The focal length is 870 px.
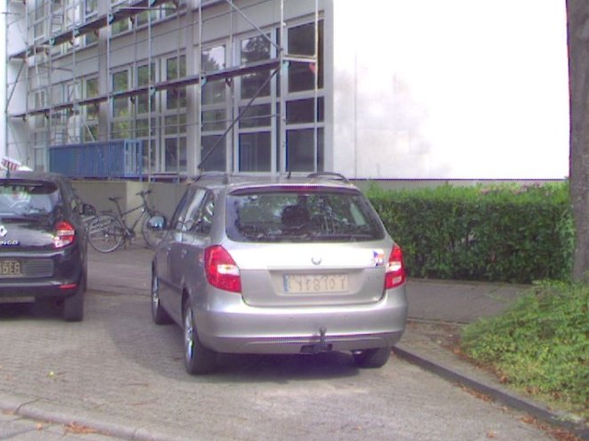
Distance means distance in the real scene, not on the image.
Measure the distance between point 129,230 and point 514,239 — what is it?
7835 millimetres

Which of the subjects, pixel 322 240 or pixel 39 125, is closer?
pixel 322 240

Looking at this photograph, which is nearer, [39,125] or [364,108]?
[364,108]

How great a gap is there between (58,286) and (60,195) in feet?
3.26

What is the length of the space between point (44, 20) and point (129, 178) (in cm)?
949

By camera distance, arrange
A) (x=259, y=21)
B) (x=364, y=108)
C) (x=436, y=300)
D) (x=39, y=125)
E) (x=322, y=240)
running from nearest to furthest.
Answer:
1. (x=322, y=240)
2. (x=436, y=300)
3. (x=364, y=108)
4. (x=259, y=21)
5. (x=39, y=125)

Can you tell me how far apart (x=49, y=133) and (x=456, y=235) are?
2043 cm

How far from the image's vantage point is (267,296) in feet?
19.9

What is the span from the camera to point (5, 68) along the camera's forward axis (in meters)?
29.9

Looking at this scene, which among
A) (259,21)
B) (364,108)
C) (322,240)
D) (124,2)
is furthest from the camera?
(124,2)

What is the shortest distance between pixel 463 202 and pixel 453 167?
4809 millimetres

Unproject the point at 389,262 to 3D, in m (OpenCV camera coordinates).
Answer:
(0.68, 0.29, 6.32)

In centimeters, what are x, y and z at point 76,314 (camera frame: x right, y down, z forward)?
(-229, 94, 905)

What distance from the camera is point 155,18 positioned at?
22.4 m

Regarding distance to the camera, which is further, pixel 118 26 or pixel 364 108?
pixel 118 26

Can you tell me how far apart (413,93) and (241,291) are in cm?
1085

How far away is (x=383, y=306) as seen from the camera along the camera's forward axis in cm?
625

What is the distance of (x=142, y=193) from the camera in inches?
755

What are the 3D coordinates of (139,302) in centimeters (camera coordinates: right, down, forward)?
(-189, 96, 1057)

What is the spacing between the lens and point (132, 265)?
14.6m

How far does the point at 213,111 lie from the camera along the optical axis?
63.9ft

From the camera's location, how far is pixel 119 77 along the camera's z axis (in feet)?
80.1

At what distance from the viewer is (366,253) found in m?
6.23
